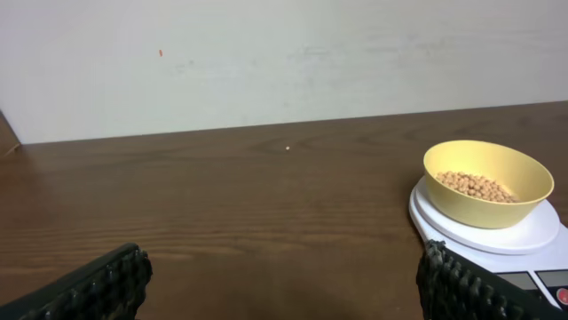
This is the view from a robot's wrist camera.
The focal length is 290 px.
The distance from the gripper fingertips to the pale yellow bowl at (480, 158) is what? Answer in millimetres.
353 mm

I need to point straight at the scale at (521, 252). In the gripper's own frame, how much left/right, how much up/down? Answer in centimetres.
23.1 cm to the right, then 13.1 cm down

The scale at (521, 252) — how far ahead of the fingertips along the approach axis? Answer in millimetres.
142 mm

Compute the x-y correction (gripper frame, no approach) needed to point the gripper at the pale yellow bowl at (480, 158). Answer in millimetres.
239 mm to the right, then 80 mm down

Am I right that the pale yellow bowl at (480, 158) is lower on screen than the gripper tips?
no

